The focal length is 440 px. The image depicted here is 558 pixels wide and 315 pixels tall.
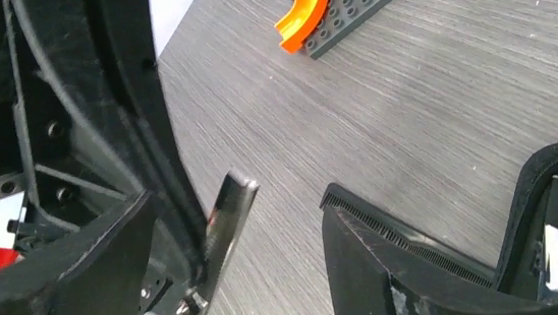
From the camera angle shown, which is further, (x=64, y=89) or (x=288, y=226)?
(x=288, y=226)

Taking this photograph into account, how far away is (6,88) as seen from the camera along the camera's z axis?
151 mm

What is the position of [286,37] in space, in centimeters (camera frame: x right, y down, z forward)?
(0.6, -11.8, 43.4)

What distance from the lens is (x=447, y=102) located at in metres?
0.327

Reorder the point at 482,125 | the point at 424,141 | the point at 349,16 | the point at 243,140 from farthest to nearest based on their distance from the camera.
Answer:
the point at 243,140
the point at 349,16
the point at 424,141
the point at 482,125

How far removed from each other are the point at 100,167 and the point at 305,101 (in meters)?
0.285

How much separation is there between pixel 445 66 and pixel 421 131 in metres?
0.053

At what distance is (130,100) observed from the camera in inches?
6.24

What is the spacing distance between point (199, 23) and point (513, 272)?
0.515 m

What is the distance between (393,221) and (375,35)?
170mm

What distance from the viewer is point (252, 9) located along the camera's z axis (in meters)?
0.544

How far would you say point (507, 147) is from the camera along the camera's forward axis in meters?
0.289

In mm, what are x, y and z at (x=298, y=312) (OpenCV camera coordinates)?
(15, 124, 351)

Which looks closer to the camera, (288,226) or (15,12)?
(15,12)

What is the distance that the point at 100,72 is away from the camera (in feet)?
0.499

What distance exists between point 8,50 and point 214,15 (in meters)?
0.482

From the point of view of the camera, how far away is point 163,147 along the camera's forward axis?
0.159 m

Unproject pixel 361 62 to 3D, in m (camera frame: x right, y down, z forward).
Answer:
(0.072, -0.084, 0.395)

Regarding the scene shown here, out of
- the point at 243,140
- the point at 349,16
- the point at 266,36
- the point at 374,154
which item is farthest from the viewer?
the point at 266,36

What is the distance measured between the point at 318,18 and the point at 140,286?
363 millimetres

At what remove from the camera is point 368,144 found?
0.362 metres

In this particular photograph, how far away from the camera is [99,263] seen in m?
0.088

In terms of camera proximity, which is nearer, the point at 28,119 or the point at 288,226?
the point at 28,119
